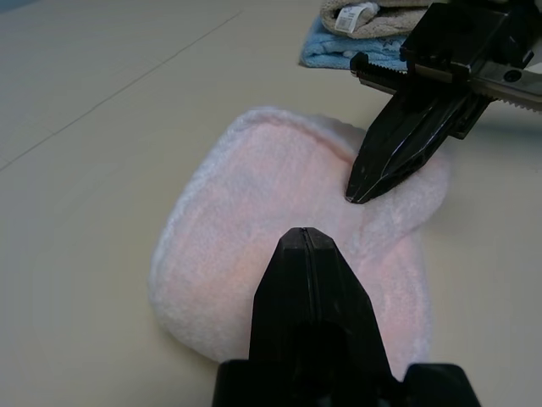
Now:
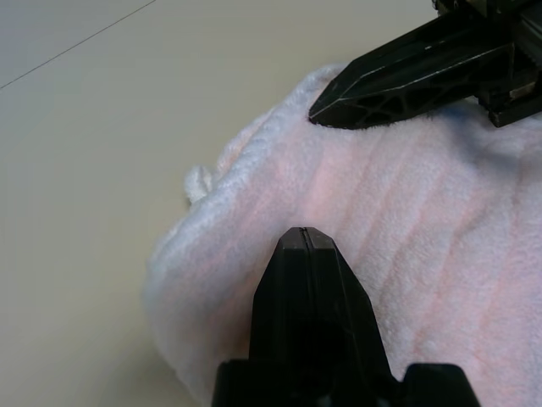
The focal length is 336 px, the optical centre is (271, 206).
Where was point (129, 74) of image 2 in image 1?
[114, 142]
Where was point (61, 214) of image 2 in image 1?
[78, 252]
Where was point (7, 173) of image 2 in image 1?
[21, 230]
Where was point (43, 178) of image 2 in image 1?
[56, 229]
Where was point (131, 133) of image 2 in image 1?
[125, 186]
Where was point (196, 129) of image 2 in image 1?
[179, 176]
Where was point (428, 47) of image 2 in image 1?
moved
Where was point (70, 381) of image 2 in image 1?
[114, 366]
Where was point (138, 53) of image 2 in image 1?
[118, 126]
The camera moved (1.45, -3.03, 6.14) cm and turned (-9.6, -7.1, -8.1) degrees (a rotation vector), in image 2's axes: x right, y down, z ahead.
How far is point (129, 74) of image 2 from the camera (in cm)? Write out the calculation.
Match in image 1: (114, 142)
Lens distortion: small
With the camera's turn undone = (114, 142) rotated by (9.6, 7.1, 8.1) degrees = (170, 67)
Parallax in x = 170 - 129 = 41 px
Pixels from centre = 170 - 271 = -101 px
Depth = (focal length · move right - pixels from centre · move ahead) / parallax = (336 · 1.45 - (-101) · 6.14) / 41 = (487.2 - (-620.14)) / 41 = 1107.34 / 41 = 27.0 cm
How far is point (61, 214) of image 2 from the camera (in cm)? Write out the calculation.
Match in image 1: (78, 252)
Lens distortion: small
With the camera's turn undone = (78, 252) rotated by (9.6, 7.1, 8.1) degrees = (130, 171)
Parallax in x = 130 - 61 = 69 px
Pixels from centre = 130 - 271 = -141 px
Depth = (focal length · move right - pixels from centre · move ahead) / parallax = (336 · 1.45 - (-141) · 6.14) / 69 = (487.2 - (-865.74)) / 69 = 1352.94 / 69 = 19.6 cm
